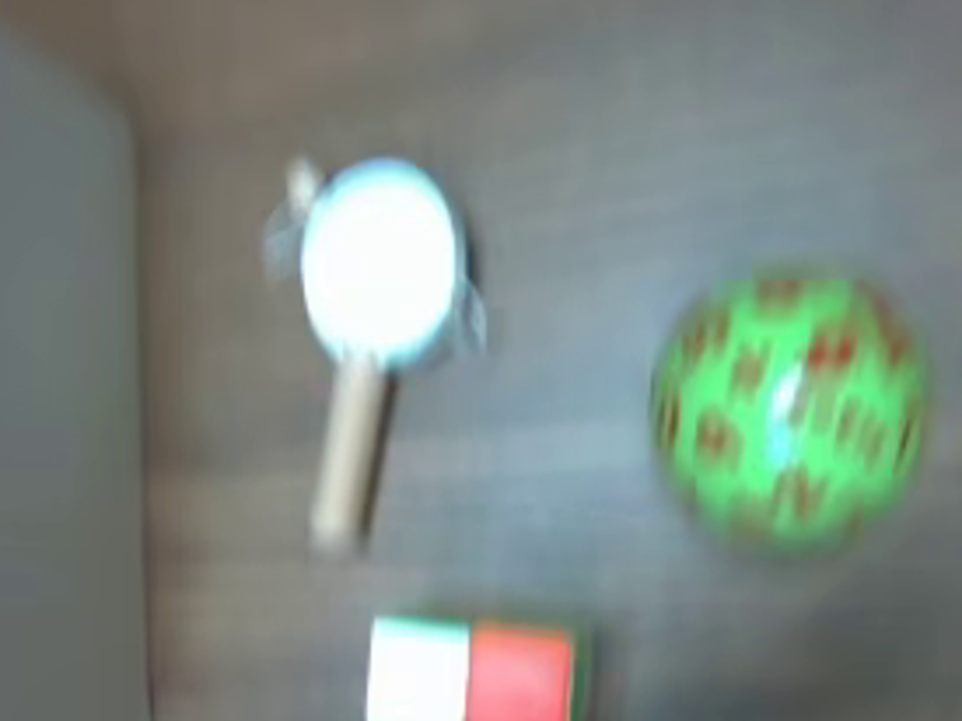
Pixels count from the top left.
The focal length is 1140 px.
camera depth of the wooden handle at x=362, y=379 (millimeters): 315
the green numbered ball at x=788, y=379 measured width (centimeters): 6.1
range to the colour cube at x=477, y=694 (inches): 10.6
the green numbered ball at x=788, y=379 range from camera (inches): 9.6
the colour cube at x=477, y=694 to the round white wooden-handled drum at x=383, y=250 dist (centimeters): 12.5
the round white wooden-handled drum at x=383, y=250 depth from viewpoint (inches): 12.4
